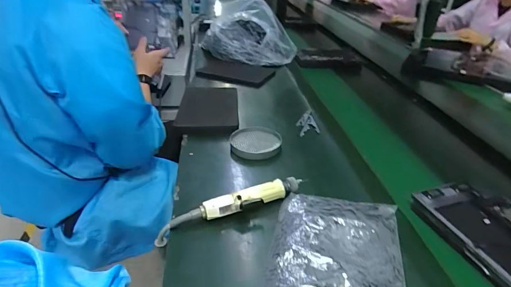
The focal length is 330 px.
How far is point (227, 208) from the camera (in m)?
0.542
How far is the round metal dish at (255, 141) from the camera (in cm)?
74.0
